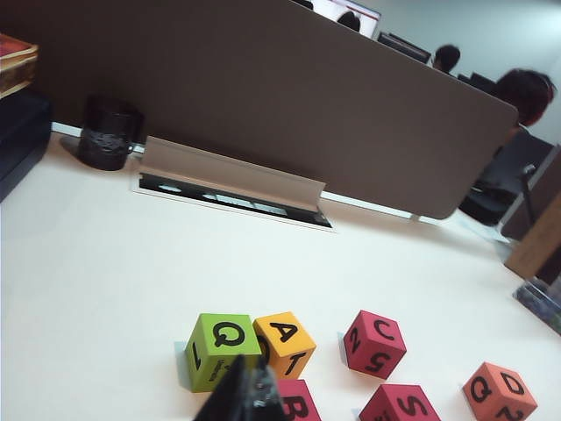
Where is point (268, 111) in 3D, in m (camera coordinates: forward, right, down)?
(0.758, -0.037, -0.190)

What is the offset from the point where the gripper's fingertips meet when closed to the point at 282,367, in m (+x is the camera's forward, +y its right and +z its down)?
(0.296, 0.004, 0.115)

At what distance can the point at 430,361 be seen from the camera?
545 millimetres

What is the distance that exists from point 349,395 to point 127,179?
0.468 m

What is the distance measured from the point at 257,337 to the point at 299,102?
1.627 feet

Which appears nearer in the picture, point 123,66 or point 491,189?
point 123,66

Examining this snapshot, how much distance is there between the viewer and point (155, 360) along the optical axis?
14.96 inches

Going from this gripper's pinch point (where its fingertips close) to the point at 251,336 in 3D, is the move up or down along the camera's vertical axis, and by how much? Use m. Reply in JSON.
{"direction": "down", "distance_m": 0.082}

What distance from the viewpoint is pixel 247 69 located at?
703 mm

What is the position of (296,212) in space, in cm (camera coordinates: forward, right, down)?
(80.2, 1.8, 0.2)

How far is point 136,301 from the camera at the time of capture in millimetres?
434

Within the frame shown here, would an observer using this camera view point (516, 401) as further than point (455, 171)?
No

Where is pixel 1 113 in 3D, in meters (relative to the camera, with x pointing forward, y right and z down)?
(0.482, -0.347, -0.119)

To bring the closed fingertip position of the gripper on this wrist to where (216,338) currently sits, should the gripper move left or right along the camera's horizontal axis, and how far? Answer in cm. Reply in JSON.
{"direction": "left", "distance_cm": 5.6}

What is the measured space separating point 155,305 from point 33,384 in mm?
139

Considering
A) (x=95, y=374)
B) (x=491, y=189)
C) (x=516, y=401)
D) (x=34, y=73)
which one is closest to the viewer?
(x=95, y=374)

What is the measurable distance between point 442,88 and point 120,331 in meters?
0.746

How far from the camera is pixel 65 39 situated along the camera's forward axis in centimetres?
60.9

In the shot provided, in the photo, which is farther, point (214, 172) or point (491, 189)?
point (491, 189)

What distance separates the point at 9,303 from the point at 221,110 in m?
0.473

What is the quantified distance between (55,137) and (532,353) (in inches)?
34.91

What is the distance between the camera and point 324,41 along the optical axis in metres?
0.709

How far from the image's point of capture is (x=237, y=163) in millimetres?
770

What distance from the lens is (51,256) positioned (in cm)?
44.3

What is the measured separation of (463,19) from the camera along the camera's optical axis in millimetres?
3686

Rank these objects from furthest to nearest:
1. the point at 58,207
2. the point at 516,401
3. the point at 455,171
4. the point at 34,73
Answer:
1. the point at 455,171
2. the point at 34,73
3. the point at 58,207
4. the point at 516,401

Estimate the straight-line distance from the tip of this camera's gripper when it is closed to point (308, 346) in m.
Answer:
0.323
